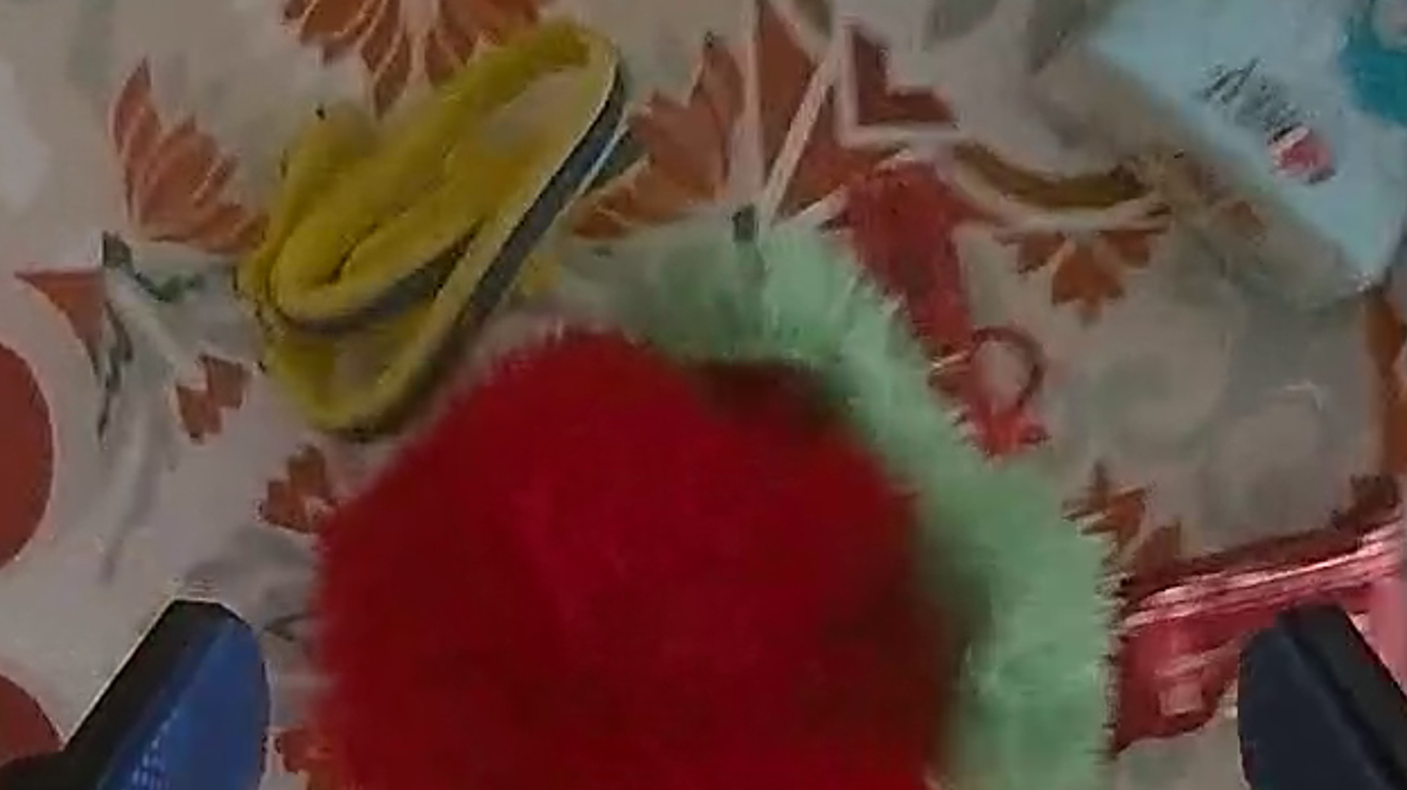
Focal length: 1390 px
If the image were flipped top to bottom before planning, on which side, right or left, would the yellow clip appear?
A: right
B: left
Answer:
B
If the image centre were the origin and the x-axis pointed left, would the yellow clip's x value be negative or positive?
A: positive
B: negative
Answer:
A
